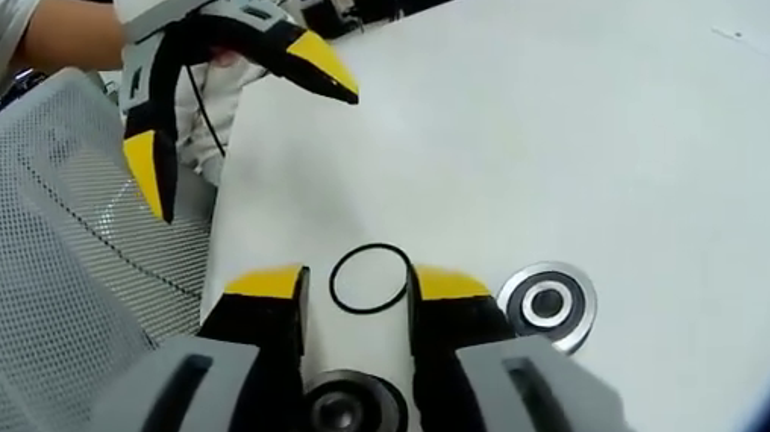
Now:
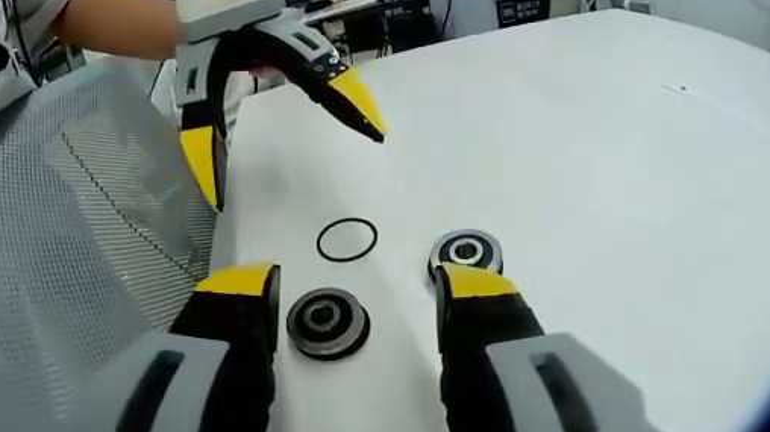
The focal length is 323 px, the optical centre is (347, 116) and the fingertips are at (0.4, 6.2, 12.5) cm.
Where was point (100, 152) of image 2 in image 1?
[69, 177]
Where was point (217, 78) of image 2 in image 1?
[165, 75]
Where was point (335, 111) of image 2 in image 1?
[301, 80]
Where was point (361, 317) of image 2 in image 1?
[394, 416]
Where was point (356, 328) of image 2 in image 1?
out of view
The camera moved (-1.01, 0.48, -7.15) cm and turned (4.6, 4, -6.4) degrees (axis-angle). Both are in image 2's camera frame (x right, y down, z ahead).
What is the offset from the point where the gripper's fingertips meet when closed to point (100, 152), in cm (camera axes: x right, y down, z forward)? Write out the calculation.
Same point in image 1: (69, 177)
Lens distortion: too large to triangulate
Depth by eye ≈ 20.7 cm
Right of the camera ≈ -20.3 cm
Down from the camera ≈ 2.9 cm
Offset = (right, down, depth) - fingertips = (-20.3, 2.9, 20.7) - (0.4, 6.2, 12.5) = (-20.7, -3.3, 8.2) cm
If I closed now, would that point be between the fingertips? no
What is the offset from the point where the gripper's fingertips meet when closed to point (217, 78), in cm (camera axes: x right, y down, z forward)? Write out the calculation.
Same point in image 1: (165, 75)
Lens distortion: too large to triangulate
Depth by eye ≈ 21.0 cm
Right of the camera ≈ -9.0 cm
Down from the camera ≈ -2.7 cm
Offset = (right, down, depth) - fingertips = (-9.0, -2.7, 21.0) - (0.4, 6.2, 12.5) = (-9.4, -8.9, 8.5) cm
If I closed now, would that point be between the fingertips? no
